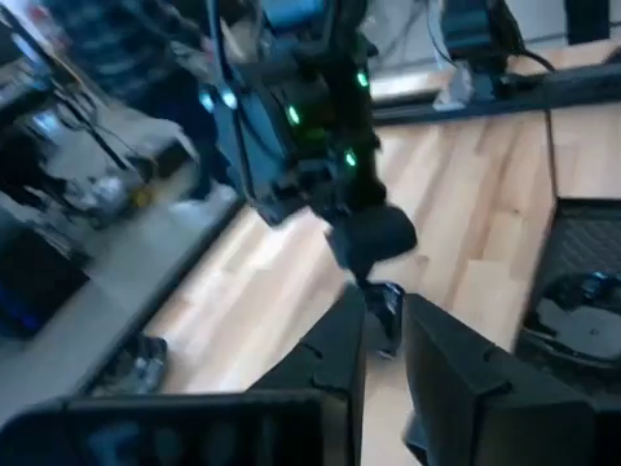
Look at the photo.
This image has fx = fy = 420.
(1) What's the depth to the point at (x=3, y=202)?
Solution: 3.296 metres or so.
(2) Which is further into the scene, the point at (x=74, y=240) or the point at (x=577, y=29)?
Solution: The point at (x=74, y=240) is farther.
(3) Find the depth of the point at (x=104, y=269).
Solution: Maybe 2.691 metres.
